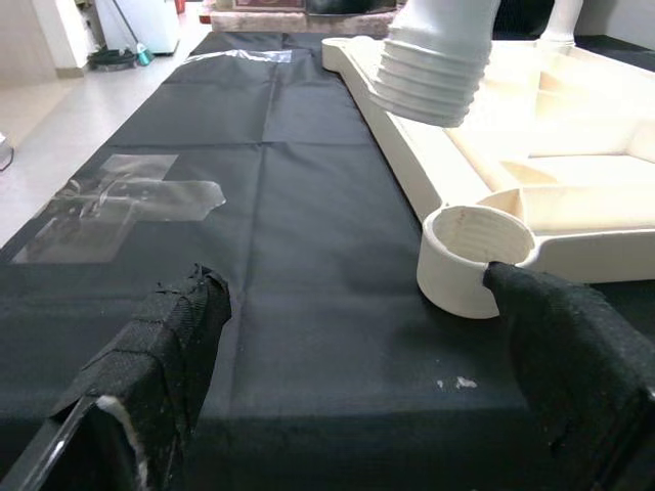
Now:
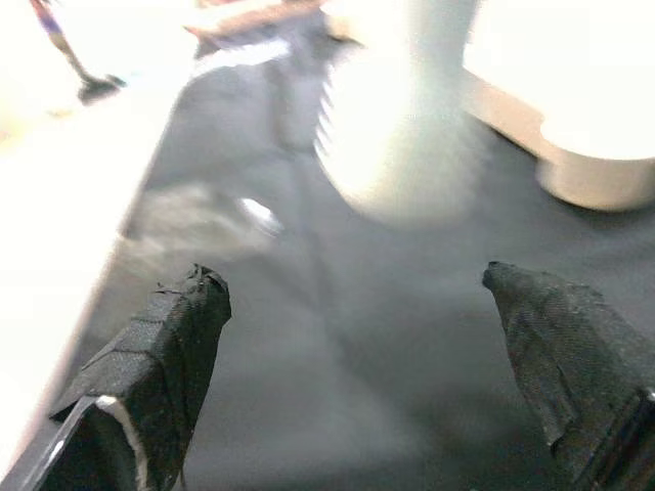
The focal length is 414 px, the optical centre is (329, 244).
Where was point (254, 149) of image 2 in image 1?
[227, 136]
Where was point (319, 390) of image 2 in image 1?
hidden
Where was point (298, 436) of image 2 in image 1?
hidden
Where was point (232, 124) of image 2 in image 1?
[215, 110]
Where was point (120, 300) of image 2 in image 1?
[48, 230]
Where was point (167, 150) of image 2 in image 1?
[145, 116]
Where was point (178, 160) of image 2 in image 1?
[152, 126]
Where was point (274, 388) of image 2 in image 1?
hidden
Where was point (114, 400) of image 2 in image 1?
on the gripper
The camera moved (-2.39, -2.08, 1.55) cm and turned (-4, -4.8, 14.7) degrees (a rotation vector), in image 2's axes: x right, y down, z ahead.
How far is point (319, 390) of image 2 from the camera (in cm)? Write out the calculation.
Match in image 1: hidden, so can't triangulate
Depth ≈ 19.2 cm
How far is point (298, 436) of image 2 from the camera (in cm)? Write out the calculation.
Match in image 1: hidden, so can't triangulate
Depth ≈ 17.8 cm
